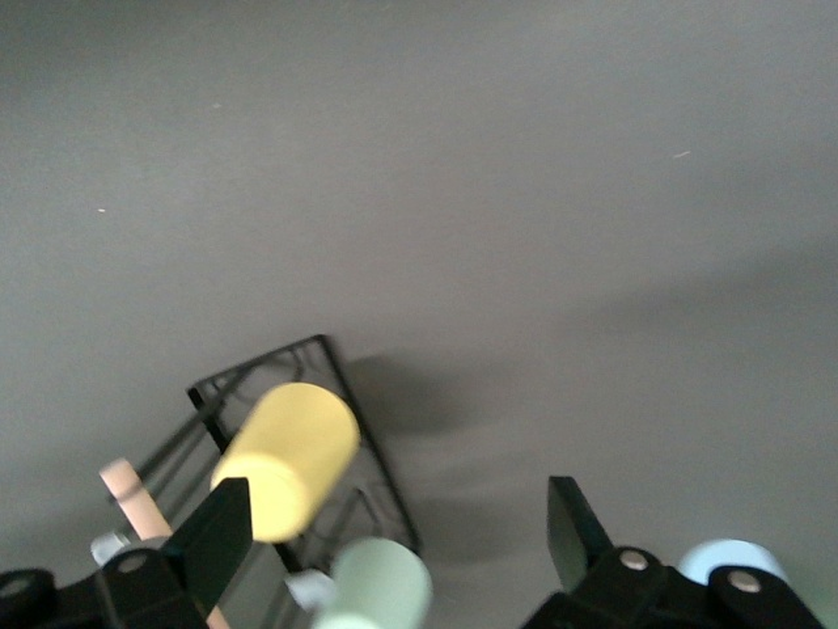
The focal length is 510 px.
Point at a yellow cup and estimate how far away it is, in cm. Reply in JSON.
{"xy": [297, 439], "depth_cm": 31.0}
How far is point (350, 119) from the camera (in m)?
0.37
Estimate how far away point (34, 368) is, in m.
0.45
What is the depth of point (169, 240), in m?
0.41
